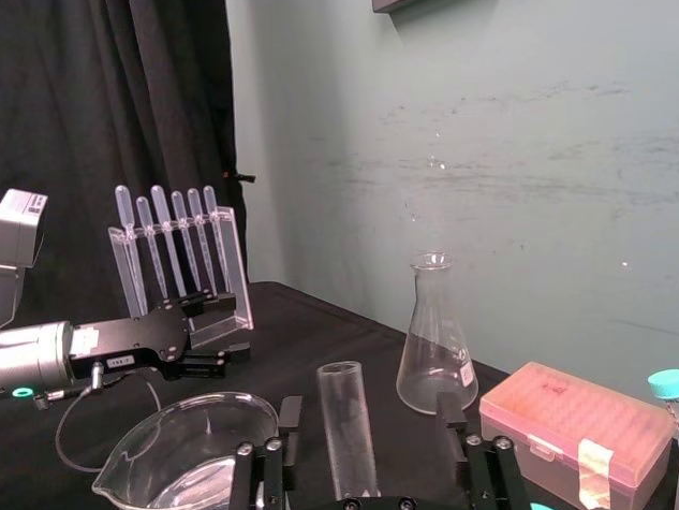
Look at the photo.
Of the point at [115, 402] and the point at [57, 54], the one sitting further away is the point at [57, 54].
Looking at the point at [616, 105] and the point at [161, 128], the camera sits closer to the point at [616, 105].
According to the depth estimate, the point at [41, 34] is 101.3 centimetres from the camera.
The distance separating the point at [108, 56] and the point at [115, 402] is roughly 82.6 centimetres.
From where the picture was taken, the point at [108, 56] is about 97.5 centimetres away.
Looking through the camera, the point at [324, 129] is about 110.7 centimetres away.
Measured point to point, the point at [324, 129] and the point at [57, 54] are 66.6 centimetres apart.
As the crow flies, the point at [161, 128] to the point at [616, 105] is 84.7 centimetres.
